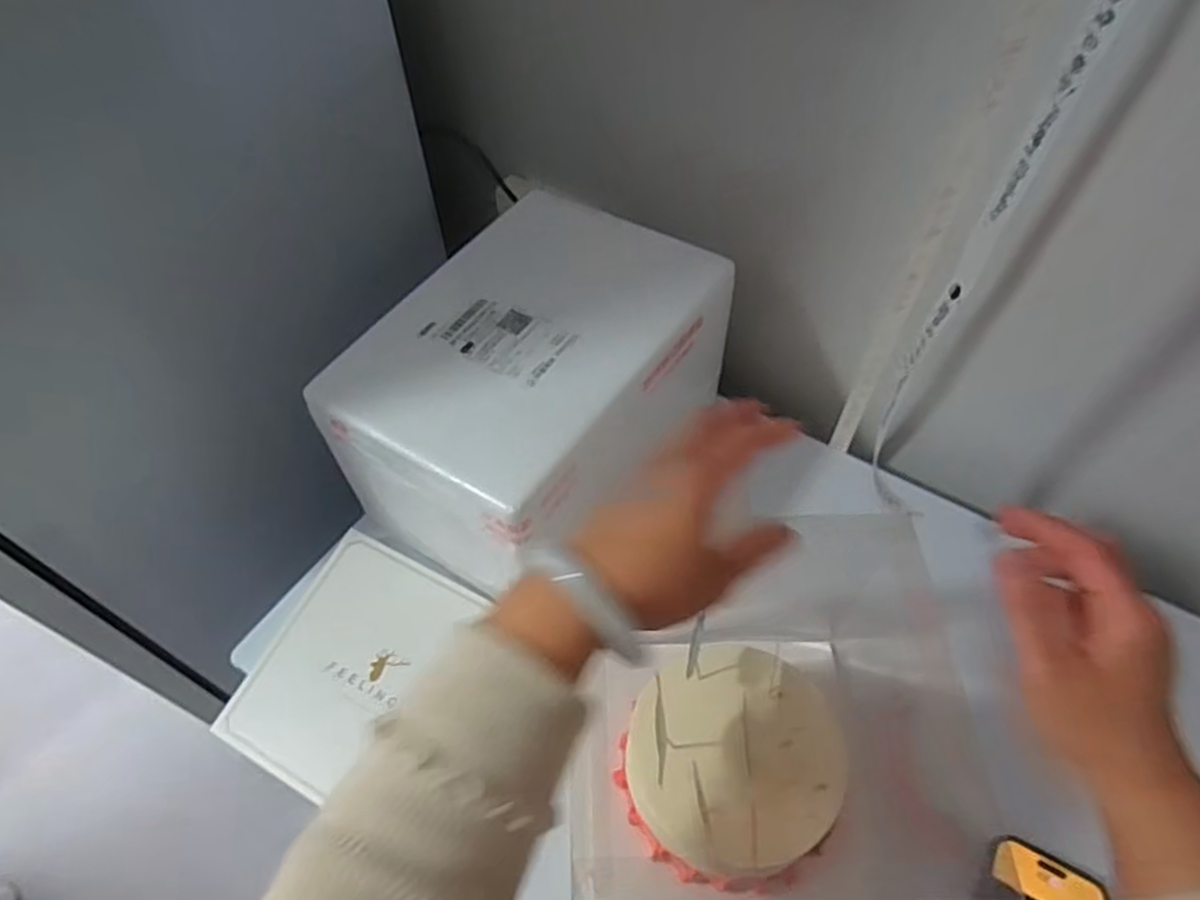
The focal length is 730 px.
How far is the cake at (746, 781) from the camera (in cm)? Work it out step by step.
Endpoints: (732, 644), (732, 887)
Actual size ≈ 18.0 cm
Size in the image = 887 - 644 = 243 px
Distance = focal length * actual size / size in the image = 730 * 18.0 / 243 = 54.1 cm
